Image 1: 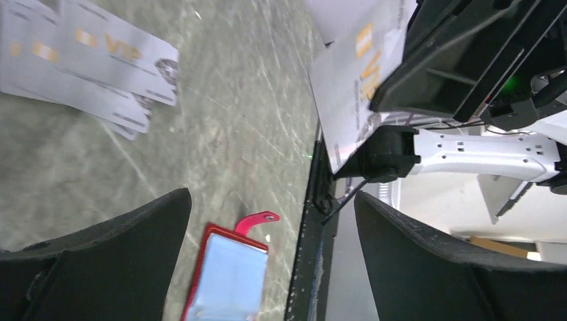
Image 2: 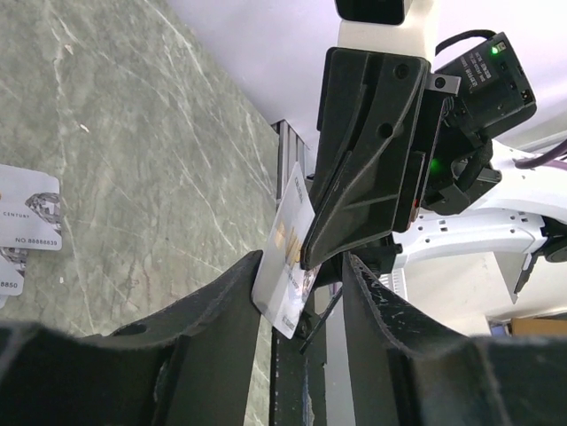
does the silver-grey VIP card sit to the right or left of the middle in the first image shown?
Left.
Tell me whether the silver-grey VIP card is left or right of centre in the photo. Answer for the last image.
Left.
